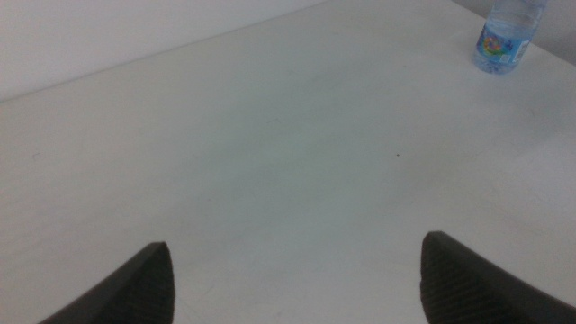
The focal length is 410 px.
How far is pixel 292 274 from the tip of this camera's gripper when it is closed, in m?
0.269

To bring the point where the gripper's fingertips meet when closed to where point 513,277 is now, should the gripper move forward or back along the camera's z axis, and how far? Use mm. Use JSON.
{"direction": "back", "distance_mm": 29}

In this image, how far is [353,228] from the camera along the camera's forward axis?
41.4 centimetres

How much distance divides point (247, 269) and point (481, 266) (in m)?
0.308

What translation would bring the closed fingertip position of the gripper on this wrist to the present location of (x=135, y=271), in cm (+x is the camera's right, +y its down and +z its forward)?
(-4.0, -0.5, -2.4)

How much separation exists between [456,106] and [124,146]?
0.430 metres

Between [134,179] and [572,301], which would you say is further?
[134,179]

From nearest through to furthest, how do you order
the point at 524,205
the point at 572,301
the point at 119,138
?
the point at 572,301 < the point at 524,205 < the point at 119,138

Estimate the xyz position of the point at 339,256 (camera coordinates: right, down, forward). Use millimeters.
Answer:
(50, 92, 391)

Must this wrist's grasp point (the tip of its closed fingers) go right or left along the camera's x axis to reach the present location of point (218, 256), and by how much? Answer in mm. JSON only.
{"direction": "left", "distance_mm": 70}

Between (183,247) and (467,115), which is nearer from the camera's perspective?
(183,247)

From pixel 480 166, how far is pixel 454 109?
0.103m

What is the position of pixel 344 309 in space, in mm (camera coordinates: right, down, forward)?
(49, 129, 356)

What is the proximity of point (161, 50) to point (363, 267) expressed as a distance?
1.408 ft

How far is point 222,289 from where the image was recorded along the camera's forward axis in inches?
14.46

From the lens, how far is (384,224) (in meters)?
0.416

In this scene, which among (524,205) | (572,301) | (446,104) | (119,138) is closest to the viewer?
(572,301)

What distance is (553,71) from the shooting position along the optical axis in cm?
60.4

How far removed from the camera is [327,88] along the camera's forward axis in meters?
0.579

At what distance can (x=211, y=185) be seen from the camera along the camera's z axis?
452 millimetres

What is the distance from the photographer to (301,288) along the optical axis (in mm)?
369

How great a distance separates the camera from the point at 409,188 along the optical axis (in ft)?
1.472

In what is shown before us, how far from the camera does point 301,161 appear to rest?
47.9 cm

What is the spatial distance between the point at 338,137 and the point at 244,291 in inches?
8.96

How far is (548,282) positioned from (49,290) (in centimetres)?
45.2

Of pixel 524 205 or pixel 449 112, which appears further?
pixel 449 112

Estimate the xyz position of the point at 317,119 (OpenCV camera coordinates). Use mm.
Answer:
(38, -55, 532)
